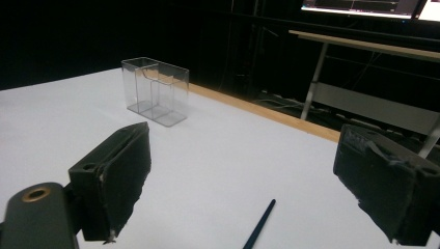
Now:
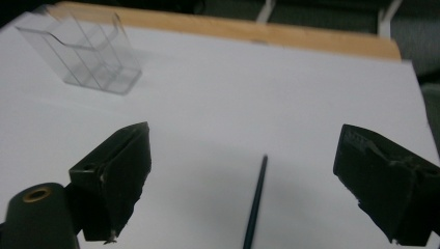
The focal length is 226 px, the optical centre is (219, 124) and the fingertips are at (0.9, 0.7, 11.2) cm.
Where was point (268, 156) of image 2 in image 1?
[276, 200]
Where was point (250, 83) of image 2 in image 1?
[272, 147]
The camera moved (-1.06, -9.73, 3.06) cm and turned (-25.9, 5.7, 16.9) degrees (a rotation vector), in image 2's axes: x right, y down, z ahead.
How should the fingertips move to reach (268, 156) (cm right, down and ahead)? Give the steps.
In image 1: (276, 200)
Lens distortion: small
Without the rotation = (276, 200) rotated by (25.9, -5.7, -16.9) degrees = (255, 80)
Parallax in y = 80 - 156 = -76 px
Pixels from centre = 80 - 124 = -44 px
Depth = (focal length * move down - pixels from centre * move ahead) / parallax = (226 * (-9.73) - (-44) * 3.06) / (-76) = (-2198.98 - (-134.64)) / (-76) = -2064.34 / (-76) = 27.2 cm
Right of the camera = (x - centre x) * depth / focal length = (268 - 219) * 27.2 / 226 = 5.9 cm
Down from the camera = (y - centre y) * depth / focal length = (156 - 124) * 27.2 / 226 = 3.9 cm
Offset = (right, down, depth) - fingertips = (5.9, 3.9, 27.2) - (0.9, 0.7, 11.2) = (5.0, 3.2, 16.0) cm
Between the fingers? no
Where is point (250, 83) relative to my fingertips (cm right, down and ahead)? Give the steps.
In image 1: (272, 147)
Lens distortion: small
Without the rotation = (272, 147) rotated by (25.9, -5.7, -16.9) degrees = (241, 29)
Parallax in y = 29 - 83 = -54 px
Pixels from centre = 29 - 124 = -95 px
Depth = (focal length * move down - pixels from centre * move ahead) / parallax = (226 * (-9.73) - (-95) * 3.06) / (-54) = (-2198.98 - (-290.7)) / (-54) = -1908.28 / (-54) = 35.3 cm
Right of the camera = (x - centre x) * depth / focal length = (250 - 219) * 35.3 / 226 = 4.8 cm
Down from the camera = (y - centre y) * depth / focal length = (83 - 124) * 35.3 / 226 = -6.4 cm
Offset = (right, down, depth) - fingertips = (4.8, -6.4, 35.3) - (0.9, 0.7, 11.2) = (3.9, -7.1, 24.1) cm
Between the fingers? no
